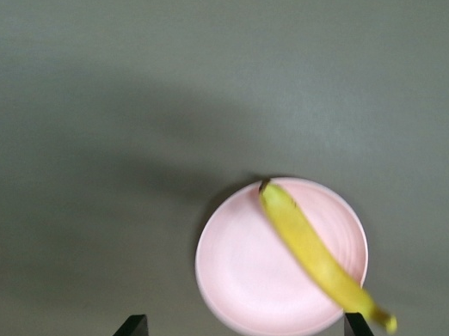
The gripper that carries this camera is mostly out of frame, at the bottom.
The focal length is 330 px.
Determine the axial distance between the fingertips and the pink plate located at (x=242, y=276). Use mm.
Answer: 230 millimetres
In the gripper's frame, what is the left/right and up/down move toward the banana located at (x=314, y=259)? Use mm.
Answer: 64 millimetres to the right and 31 millimetres down
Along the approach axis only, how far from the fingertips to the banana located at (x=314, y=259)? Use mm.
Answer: 205 millimetres
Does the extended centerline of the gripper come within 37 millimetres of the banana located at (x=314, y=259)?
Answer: No
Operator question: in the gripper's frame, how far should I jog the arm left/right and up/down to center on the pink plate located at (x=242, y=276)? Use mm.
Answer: 19 millimetres to the left and 60 millimetres down
